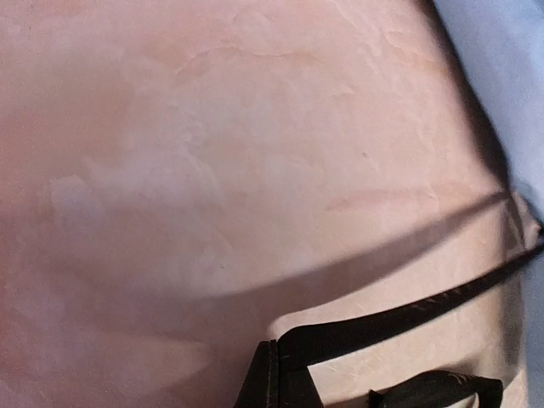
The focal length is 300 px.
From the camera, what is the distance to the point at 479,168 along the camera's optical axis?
16.4 centimetres

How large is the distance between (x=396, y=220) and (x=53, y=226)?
0.438 ft

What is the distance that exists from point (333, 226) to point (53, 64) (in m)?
0.120

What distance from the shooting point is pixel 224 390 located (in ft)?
0.300

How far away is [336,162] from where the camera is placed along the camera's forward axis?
0.116m

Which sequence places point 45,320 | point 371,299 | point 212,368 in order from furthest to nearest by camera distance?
point 371,299
point 212,368
point 45,320

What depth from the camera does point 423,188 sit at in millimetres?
137

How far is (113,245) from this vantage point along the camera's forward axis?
0.270 feet

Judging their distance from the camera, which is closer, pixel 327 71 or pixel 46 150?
pixel 46 150

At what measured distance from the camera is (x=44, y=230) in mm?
74

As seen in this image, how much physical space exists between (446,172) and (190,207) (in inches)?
5.30

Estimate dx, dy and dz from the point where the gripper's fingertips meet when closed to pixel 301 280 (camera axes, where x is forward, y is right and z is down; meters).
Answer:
(0.012, 0.009, -0.023)

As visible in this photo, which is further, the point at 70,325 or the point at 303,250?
the point at 303,250

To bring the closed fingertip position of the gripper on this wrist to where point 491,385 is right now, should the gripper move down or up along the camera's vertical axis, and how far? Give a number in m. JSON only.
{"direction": "down", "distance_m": 0.081}

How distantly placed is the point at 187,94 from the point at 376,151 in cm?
8.2

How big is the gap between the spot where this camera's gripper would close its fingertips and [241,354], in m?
0.012

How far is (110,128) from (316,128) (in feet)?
0.247

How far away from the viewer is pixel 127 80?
0.087 m

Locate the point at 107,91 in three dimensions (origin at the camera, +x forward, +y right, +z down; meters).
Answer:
(0.084, -0.055, -0.037)

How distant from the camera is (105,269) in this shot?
0.081 m

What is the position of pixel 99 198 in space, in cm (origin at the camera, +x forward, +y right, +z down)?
(8.2, -5.3, -0.2)

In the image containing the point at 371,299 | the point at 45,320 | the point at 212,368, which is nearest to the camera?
the point at 45,320

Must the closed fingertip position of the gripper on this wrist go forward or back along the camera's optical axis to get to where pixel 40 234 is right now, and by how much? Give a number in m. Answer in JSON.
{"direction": "back", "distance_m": 0.021}

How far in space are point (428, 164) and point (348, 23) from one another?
0.083 metres

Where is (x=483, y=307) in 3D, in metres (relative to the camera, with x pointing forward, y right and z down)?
(0.158, 0.141, 0.069)

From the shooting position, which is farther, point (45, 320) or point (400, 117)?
point (400, 117)

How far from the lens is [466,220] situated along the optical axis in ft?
0.500
